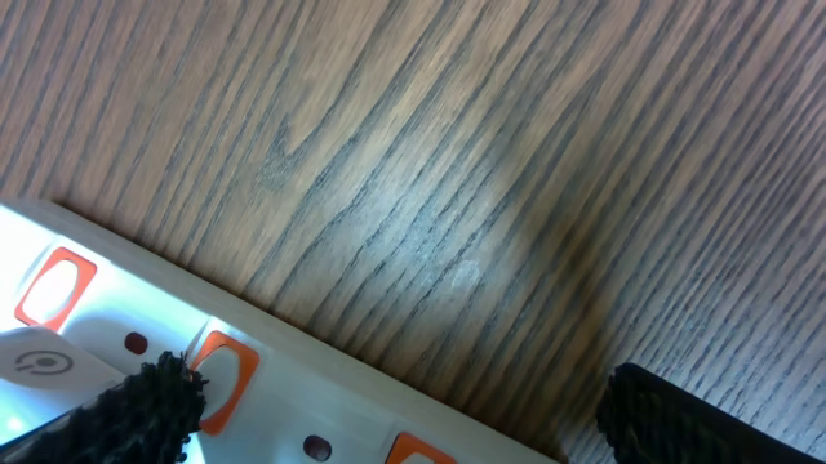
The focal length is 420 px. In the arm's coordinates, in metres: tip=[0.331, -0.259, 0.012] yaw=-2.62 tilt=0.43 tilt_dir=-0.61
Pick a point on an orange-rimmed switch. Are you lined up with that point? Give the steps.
Orange-rimmed switch: at (58, 285)
Where the gripper would land: (424, 352)
Gap right in the image ≈ -0.099 m
Gap up in the image ≈ 0.019 m
Image right, in the arm's axes = (cos(yaw), sin(yaw)) = (cos(-2.62), sin(-2.62)) = (-0.867, -0.498)
Image up, in the arm's axes = (-sin(yaw), cos(yaw)) = (0.498, -0.867)
Move = gap right × image right + gap up × image up = -0.099 × (-0.867, -0.498) + 0.019 × (0.498, -0.867) = (0.095, 0.033) m
New position = tip + move = (0.331, -0.259) + (0.095, 0.033) = (0.426, -0.226) m
Distance to move = √(0.095² + 0.033²) = 0.101 m
Lined up (within 0.02 m)? 0.101 ≥ 0.02, so no
